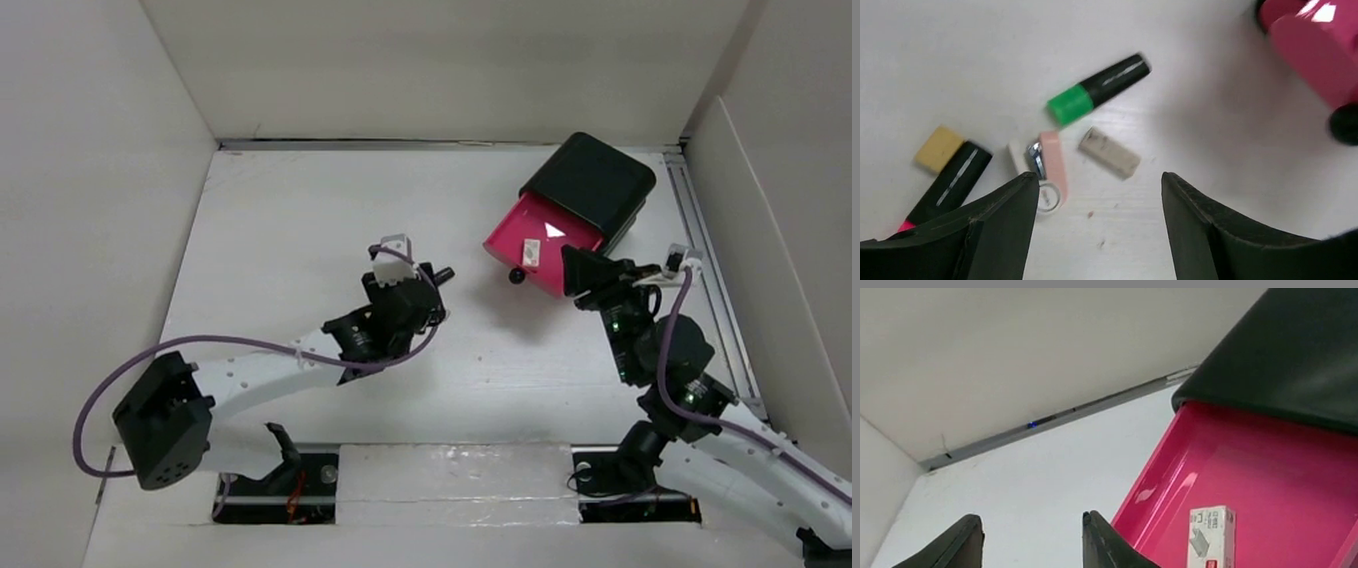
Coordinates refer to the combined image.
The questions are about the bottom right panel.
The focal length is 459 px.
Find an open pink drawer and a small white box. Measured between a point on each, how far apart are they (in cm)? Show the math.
Open pink drawer: pixel (1277, 483), depth ≈ 32.7 cm
Small white box: pixel (1212, 543), depth ≈ 32.6 cm
Difference across the image ≈ 6.4 cm
Depth difference = 32.7 - 32.6 = 0.1 cm
Straight-line distance = √(difference across the image² + depth difference²) = √(6.4² + 0.1²) = 6.4 cm
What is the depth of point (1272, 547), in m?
0.311
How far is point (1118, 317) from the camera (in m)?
0.681
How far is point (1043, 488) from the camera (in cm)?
72.1
